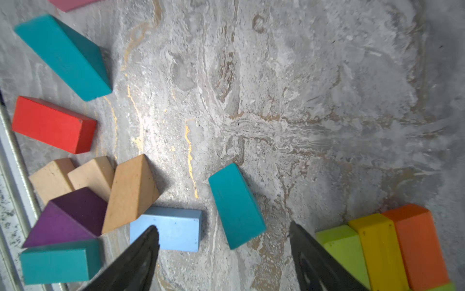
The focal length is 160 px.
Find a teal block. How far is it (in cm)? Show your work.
Position in the image: (71, 55)
Opposite edges: (53, 69), (85, 37)
Size in pixels = √((85 − 53)² + (69 − 37)²) = 45 px
True size ≈ 3.4 cm
Distance = focal length × true size ÷ size in pixels = 160 × 3.4 ÷ 45 = 12.1 cm
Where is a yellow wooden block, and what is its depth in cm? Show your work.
Position in the image: (375, 227)
Opposite edges: (365, 259), (400, 249)
Size in pixels = √((400 − 365)² + (259 − 249)²) = 36 px
True size ≈ 2.9 cm
Distance = focal length × true size ÷ size in pixels = 160 × 2.9 ÷ 36 = 12.9 cm
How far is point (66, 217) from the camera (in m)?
0.11
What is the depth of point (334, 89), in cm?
14.3
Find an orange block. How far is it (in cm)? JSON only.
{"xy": [412, 218], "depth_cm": 13.2}
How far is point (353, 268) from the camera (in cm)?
13.5
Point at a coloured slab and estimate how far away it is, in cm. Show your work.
Position in the image: (178, 223)
Opposite edges: (130, 225), (200, 231)
Size in pixels = √((200 − 130)² + (231 − 225)²) = 70 px
True size ≈ 6.0 cm
Distance = focal length × true size ÷ size in pixels = 160 × 6.0 ÷ 70 = 13.7 cm
